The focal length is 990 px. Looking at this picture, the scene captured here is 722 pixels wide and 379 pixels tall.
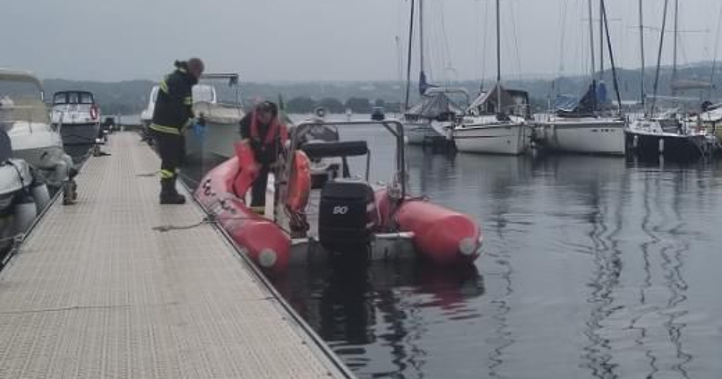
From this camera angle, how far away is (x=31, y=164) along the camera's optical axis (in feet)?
56.0

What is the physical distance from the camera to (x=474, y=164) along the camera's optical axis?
34.7 metres

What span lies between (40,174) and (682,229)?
10.4 meters

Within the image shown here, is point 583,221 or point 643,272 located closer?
point 643,272

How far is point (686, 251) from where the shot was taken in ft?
44.2

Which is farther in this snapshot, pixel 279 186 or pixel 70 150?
pixel 70 150

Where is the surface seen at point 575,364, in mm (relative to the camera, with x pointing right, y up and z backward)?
(1708, -1395, -7788)

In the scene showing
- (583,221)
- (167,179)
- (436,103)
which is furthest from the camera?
(436,103)

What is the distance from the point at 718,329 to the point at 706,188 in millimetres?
15643

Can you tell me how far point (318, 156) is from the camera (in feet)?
40.6

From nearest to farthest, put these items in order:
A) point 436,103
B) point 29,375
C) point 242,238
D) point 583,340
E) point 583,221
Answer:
point 29,375 → point 583,340 → point 242,238 → point 583,221 → point 436,103

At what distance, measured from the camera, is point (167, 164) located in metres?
13.4

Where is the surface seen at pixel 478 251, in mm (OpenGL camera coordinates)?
(1403, -748, -11752)

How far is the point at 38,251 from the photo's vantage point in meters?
9.74

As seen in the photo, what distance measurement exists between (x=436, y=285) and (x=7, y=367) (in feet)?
19.8

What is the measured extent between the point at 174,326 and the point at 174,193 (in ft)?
24.1

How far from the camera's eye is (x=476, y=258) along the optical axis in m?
12.6

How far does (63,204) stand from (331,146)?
435 centimetres

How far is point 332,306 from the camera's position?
33.0 feet

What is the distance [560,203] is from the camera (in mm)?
20498

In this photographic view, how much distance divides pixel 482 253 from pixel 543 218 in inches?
180

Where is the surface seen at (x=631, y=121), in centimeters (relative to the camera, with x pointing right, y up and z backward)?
(1167, 294, -4205)

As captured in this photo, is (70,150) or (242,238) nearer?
(242,238)
